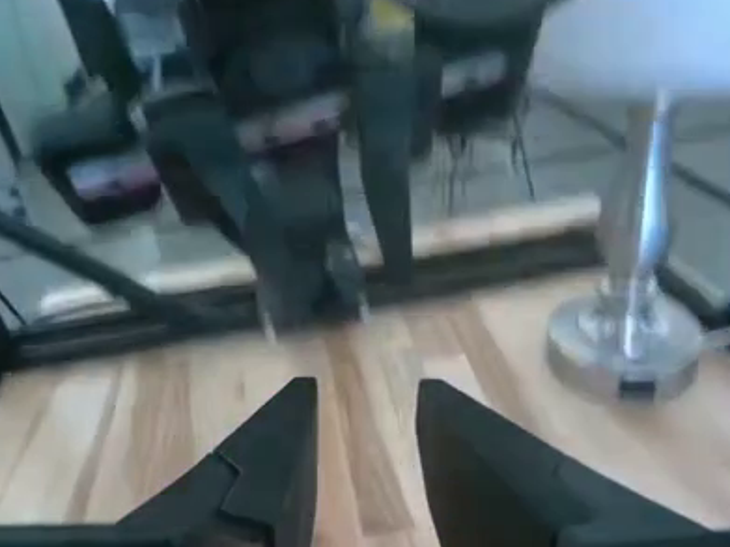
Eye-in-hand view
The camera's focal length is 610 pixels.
### What depth does the camera see point (142, 124) at?
Approx. 0.200m

### distance from camera to point (301, 182)?
Approx. 0.221m

### Does point (79, 424) fall at a range of less than 0.41m from the camera? True or false?
False

### Estimate the distance that separates point (79, 424) and point (547, 338).
Approx. 0.459m

